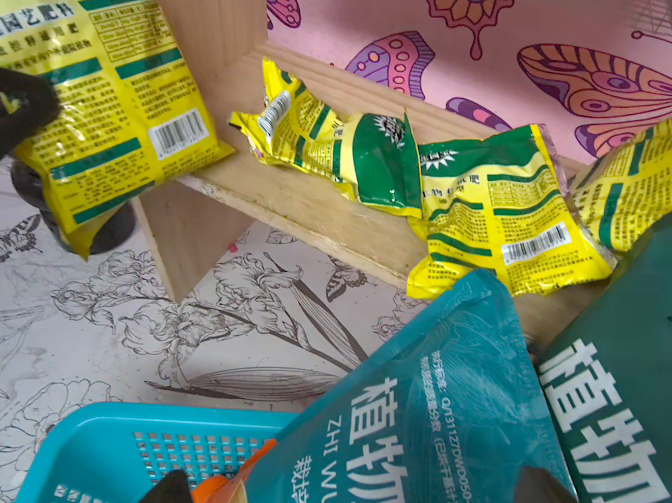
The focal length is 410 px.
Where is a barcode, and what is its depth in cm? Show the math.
Pixel: (184, 129)
Edges: (154, 146), (203, 121)
Span in pixels = sqrt((203 - 154)^2 + (146 - 121)^2) = 55 px
True span: about 3.3 cm
Distance = focal length * true span / span in pixels = 410 * 3.3 / 55 = 24.6 cm
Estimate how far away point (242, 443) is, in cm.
31.2
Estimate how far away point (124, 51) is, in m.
0.22
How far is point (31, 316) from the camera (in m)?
0.44
